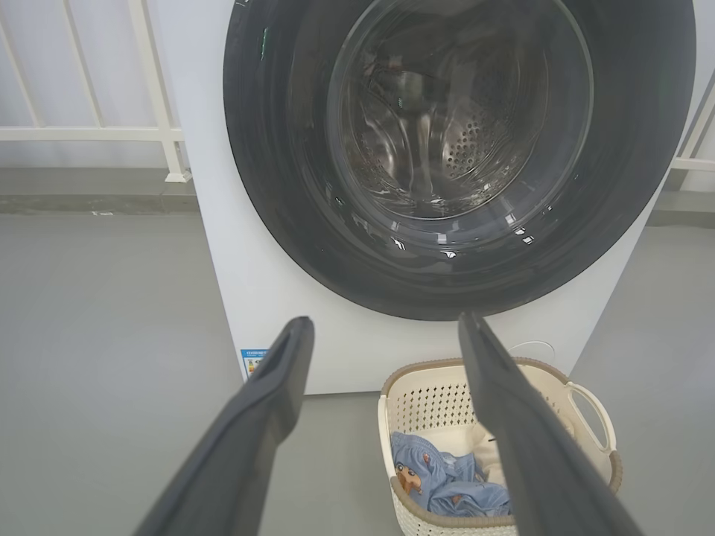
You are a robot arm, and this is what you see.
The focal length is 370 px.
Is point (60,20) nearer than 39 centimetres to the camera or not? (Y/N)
N.

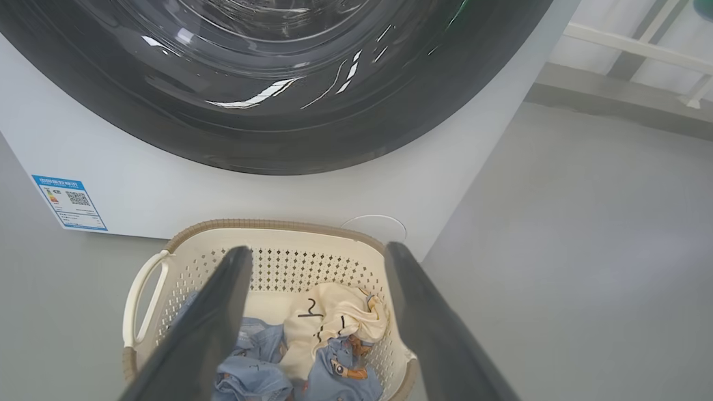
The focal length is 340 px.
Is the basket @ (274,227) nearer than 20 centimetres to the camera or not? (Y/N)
N.

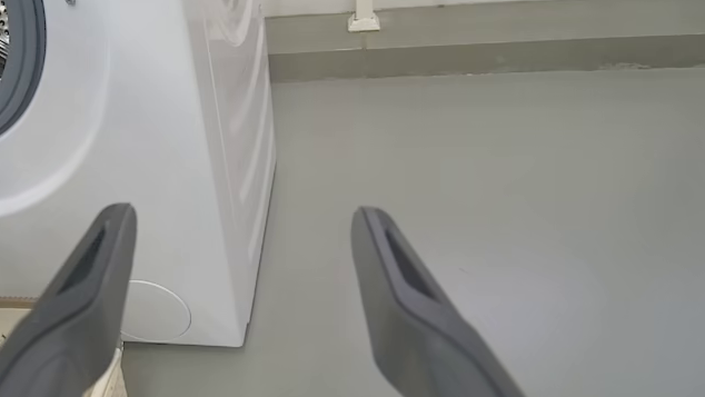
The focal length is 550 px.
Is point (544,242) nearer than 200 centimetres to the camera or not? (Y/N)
Y.

